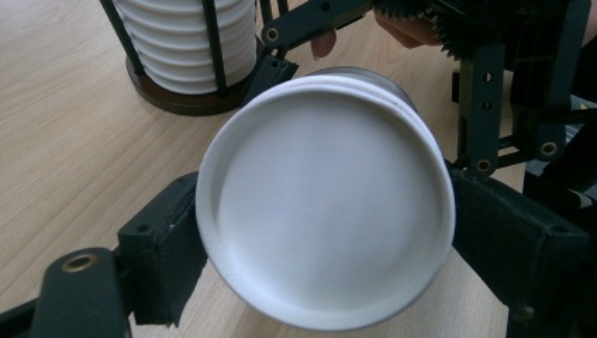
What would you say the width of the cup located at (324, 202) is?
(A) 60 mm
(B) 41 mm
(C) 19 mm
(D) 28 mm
A
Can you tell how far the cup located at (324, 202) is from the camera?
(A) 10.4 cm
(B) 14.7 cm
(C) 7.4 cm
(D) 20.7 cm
C
